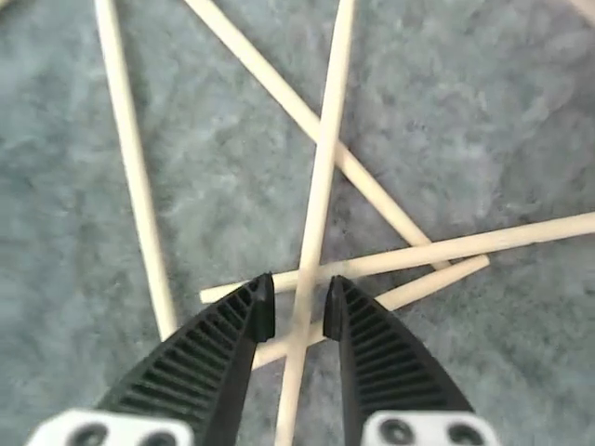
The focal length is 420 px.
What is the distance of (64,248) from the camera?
16.5cm

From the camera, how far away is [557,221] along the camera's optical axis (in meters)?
0.141

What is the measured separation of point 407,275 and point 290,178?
2.15 inches

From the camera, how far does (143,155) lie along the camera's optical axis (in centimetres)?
15.9

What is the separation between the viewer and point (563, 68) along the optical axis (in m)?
0.139

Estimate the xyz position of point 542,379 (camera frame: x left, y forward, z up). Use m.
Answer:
(-0.088, 0.150, -0.057)

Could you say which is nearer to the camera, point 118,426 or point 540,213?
point 118,426

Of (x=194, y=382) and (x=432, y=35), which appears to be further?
(x=432, y=35)

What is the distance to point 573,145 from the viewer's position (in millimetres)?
141

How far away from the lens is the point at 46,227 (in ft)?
0.542

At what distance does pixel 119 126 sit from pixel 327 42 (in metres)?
0.082

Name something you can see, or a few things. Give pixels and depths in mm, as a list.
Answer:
- chopstick (323, 177): 146 mm

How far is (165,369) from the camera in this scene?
0.306ft

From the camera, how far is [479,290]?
149 mm

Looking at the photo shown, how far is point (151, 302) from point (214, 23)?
0.347 ft

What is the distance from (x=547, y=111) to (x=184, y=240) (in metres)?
0.134

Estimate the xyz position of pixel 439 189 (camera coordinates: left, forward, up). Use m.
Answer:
(-0.051, 0.148, 0.011)
